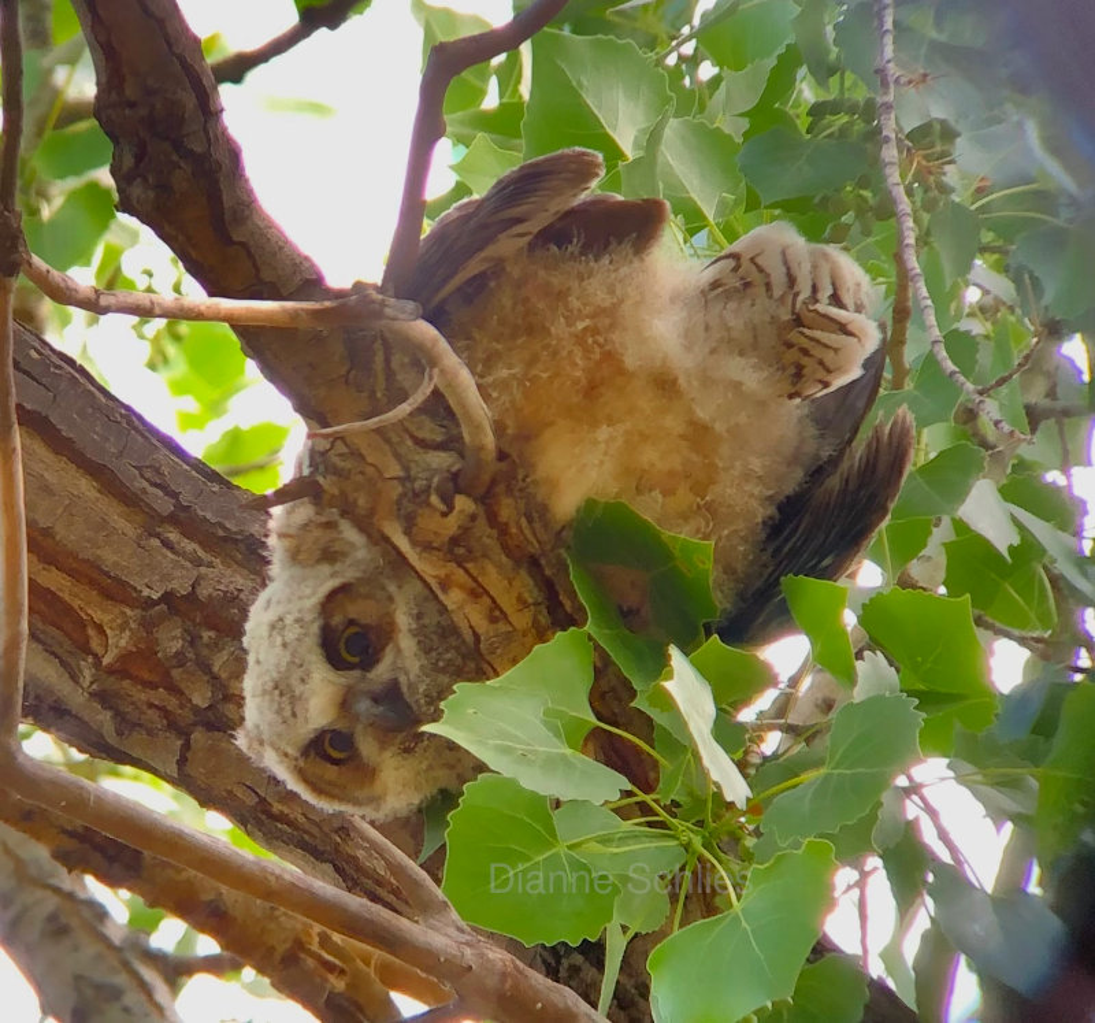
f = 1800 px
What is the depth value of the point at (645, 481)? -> 82.6 cm
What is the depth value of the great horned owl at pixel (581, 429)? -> 81.1 cm
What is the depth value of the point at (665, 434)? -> 82.0 cm
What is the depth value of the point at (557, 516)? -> 80.5 cm
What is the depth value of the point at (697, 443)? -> 82.8 cm
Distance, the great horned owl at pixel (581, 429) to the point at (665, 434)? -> 4.0 cm
